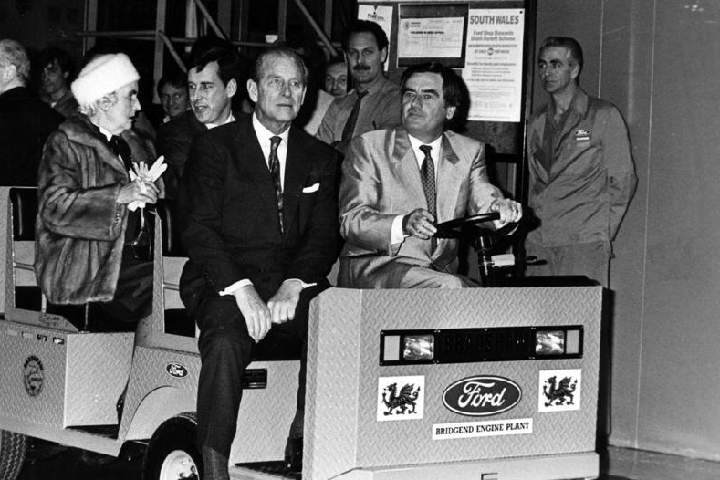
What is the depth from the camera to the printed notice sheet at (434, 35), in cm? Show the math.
Opposite edges: (397, 37), (463, 37)
Actual size across the view ≈ 34.6 cm
Size in the image = 463 − 397 = 66 px
Focal length ≈ 1380 px
Distance = focal length × actual size / size in the image = 1380 × 34.6 / 66 = 723.5 cm
